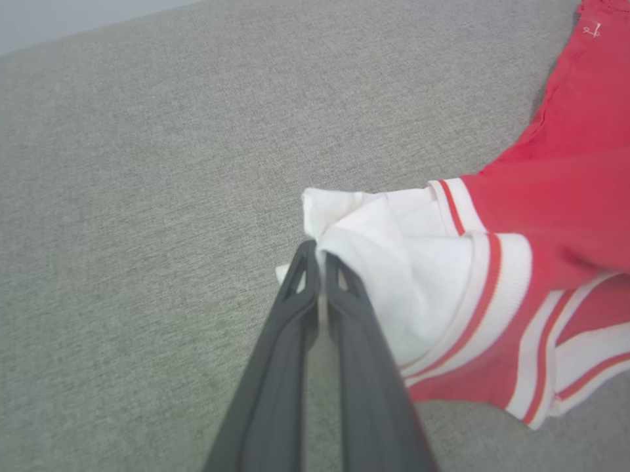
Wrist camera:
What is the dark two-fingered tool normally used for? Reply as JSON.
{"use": "gripping and holding objects"}
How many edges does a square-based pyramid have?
Eight edges
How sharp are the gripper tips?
Blurry, out of focus
Checking: how far is the bunched white sleeve at (392, 263) from my camera right now? A rough figure will do. Don't use digits.
nine centimetres
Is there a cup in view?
No, there is no cup in view.
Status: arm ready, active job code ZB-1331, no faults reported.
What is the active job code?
ZB-1331
